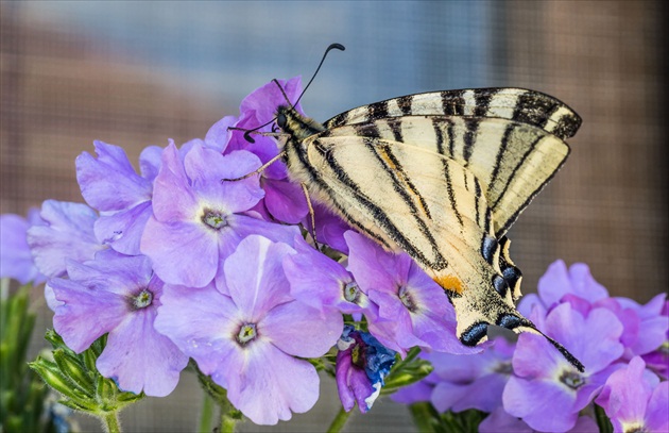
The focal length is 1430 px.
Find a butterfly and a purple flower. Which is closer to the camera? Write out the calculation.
Butterfly: pixel (441, 186), depth ~ 22.4 cm
Purple flower: pixel (252, 333), depth ~ 20.0 cm
Compare the depths: 20.0 < 22.4
Closer to the camera: purple flower
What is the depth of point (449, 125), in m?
0.223
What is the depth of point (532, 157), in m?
0.224
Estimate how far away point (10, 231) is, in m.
0.272
